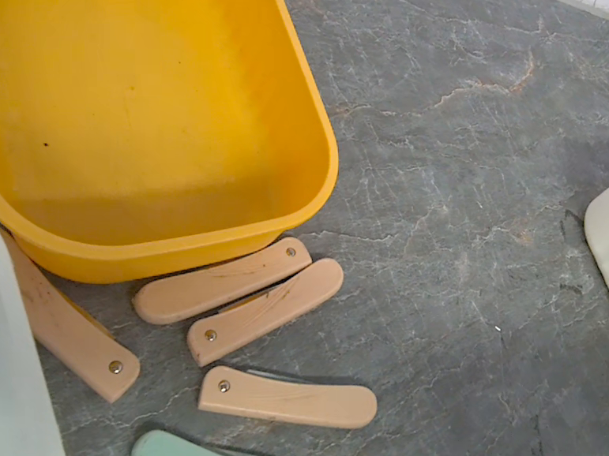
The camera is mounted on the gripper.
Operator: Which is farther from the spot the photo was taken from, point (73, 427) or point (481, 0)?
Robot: That would be point (481, 0).
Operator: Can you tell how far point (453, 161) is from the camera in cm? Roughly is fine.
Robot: Looks like 43 cm.
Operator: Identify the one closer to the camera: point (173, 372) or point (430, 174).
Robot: Point (173, 372), it seems.
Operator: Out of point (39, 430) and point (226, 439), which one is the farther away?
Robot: Point (226, 439) is further.
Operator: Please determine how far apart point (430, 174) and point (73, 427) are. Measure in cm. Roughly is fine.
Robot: Approximately 28 cm.
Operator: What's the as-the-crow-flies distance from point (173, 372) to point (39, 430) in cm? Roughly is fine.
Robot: The distance is about 9 cm.
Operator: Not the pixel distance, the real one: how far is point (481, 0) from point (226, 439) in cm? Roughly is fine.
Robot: It's about 48 cm.
